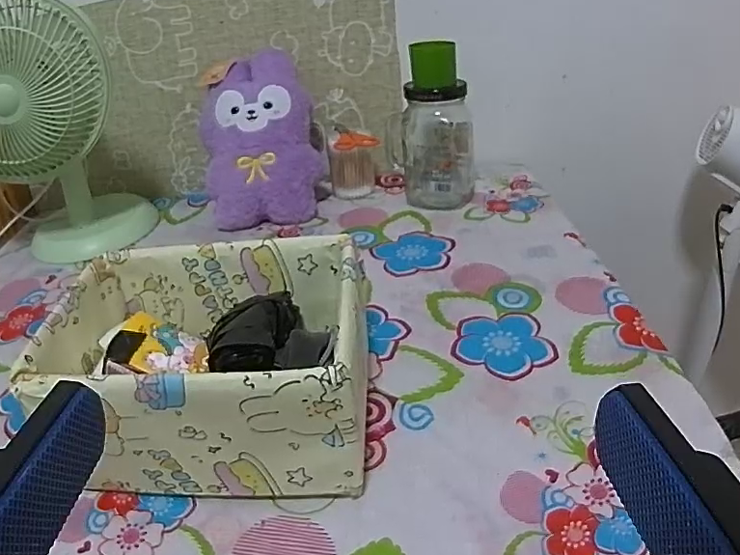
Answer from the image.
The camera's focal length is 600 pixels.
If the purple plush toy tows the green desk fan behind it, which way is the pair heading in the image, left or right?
right
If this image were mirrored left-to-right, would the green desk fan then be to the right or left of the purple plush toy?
right
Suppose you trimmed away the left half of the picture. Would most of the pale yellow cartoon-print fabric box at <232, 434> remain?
no
